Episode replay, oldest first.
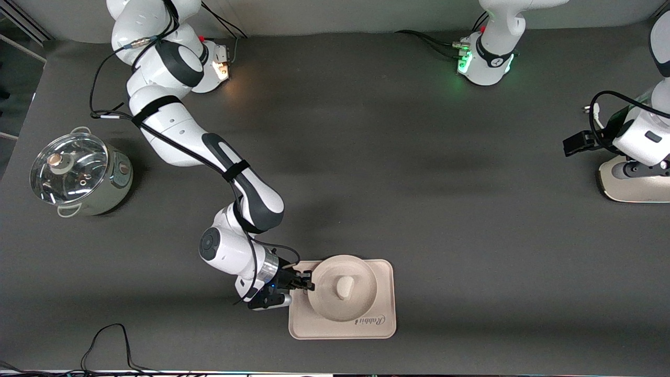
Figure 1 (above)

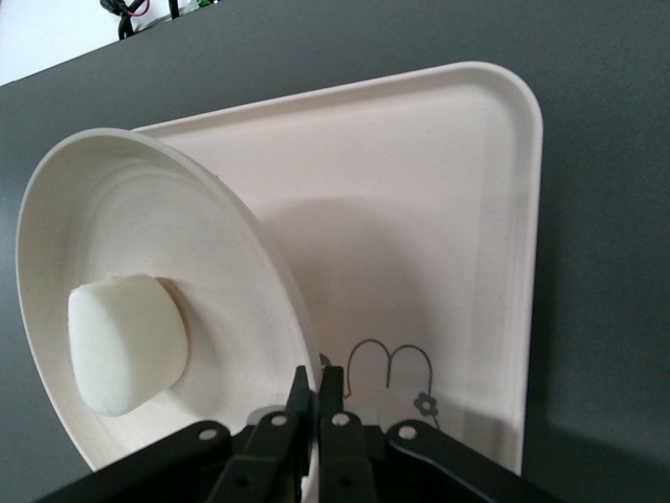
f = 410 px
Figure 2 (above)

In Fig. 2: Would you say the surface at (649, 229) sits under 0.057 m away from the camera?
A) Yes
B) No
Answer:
B
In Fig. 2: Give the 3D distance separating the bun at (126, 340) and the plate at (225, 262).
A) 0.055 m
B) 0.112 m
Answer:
A
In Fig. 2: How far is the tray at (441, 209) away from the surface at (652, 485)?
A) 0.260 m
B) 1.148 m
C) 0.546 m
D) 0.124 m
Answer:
D
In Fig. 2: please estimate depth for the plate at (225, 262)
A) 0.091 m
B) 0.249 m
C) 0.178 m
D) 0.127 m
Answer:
C
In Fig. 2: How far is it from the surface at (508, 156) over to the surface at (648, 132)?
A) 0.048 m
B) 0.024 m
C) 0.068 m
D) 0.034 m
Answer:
A
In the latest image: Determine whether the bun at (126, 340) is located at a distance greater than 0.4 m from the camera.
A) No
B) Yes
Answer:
A
